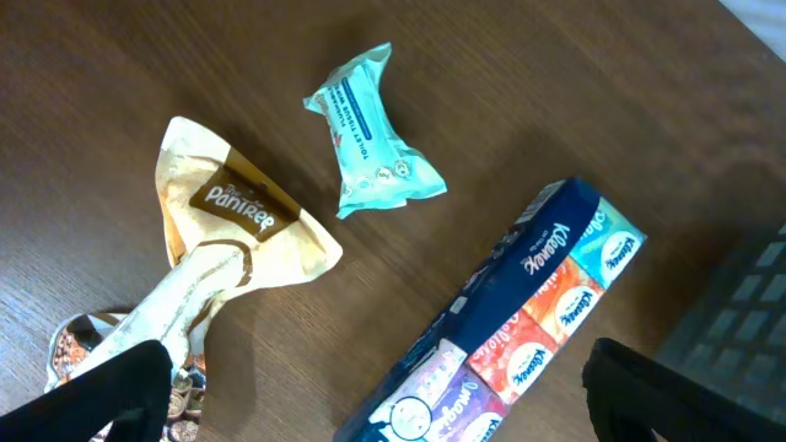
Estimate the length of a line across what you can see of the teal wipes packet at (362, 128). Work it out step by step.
Actual size ≈ 11.2 cm
Edge pixels: (339, 68), (394, 208)
Size in the image = √((394 - 339)² + (208 - 68)²) = 150 px
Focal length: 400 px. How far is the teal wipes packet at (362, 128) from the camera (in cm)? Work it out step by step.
Depth = focal length × actual size / size in the image = 400 × 11.2 / 150 = 29.9 cm
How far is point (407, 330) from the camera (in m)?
0.322
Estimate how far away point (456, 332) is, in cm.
27.2
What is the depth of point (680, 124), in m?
0.377
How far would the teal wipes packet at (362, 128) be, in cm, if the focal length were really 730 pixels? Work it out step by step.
Depth = focal length × actual size / size in the image = 730 × 11.2 / 150 = 54.5 cm
